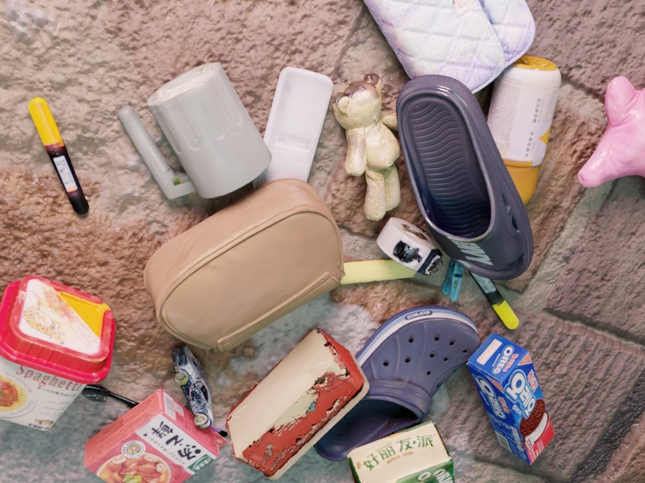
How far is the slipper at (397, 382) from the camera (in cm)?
97.0
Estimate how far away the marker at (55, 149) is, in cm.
78.4
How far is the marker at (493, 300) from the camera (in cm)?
99.4
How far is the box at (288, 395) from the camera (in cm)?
93.8
